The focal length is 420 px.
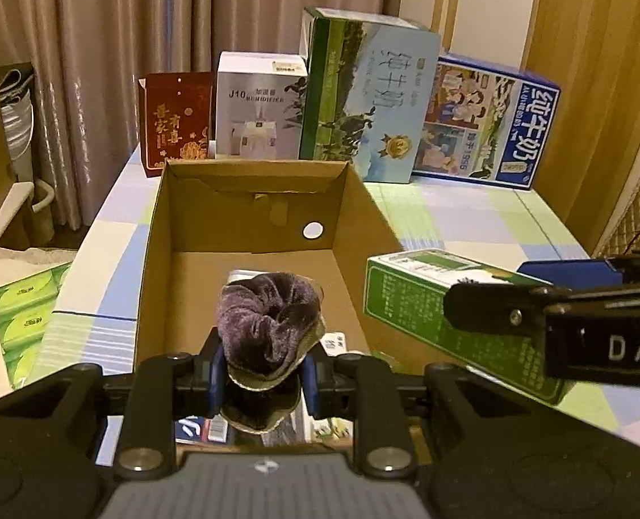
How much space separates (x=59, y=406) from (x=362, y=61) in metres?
0.612

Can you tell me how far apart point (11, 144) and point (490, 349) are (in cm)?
153.0

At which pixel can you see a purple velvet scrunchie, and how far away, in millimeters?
[268, 321], 132 millimeters

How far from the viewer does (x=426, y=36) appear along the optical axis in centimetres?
56.4

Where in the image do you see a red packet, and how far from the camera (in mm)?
(175, 128), 604 mm

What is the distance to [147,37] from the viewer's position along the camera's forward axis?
1.280m

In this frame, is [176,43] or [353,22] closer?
[353,22]

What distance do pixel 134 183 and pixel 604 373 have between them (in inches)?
26.03

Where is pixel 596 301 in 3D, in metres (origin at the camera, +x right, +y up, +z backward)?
(0.077, -0.012, -0.098)

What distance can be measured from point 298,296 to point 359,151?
0.574 m

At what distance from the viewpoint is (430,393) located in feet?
0.302

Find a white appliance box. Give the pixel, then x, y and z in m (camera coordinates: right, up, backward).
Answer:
(257,114), at (-0.091, 0.219, -0.609)

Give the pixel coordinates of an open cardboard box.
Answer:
(163, 239)

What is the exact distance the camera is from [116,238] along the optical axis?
1.685 feet

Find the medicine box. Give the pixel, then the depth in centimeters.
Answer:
(413, 307), 19.1 centimeters

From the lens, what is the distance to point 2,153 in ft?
3.416

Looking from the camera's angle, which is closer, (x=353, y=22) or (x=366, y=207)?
(x=366, y=207)

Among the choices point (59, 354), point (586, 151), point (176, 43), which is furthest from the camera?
point (176, 43)

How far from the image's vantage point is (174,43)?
127.1 centimetres

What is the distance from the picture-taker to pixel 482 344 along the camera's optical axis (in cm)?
15.6

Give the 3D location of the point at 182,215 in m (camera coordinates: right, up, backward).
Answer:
(-0.161, 0.051, -0.477)

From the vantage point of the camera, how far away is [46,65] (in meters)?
1.185
